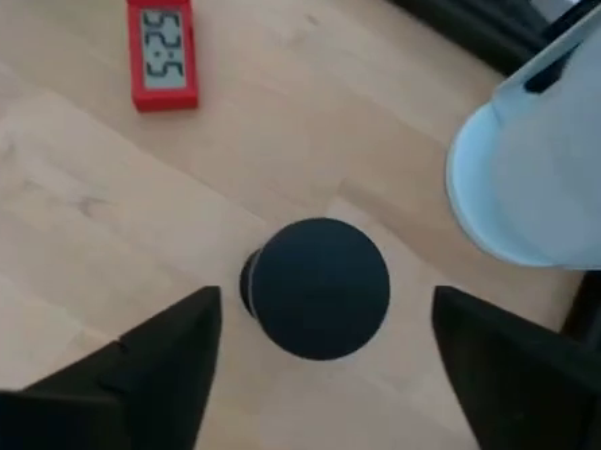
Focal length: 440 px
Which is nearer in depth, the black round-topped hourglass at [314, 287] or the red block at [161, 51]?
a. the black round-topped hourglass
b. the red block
a
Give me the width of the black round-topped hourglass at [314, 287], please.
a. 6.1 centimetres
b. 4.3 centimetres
b
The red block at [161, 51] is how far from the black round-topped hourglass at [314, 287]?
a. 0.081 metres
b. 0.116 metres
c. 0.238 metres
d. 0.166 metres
d
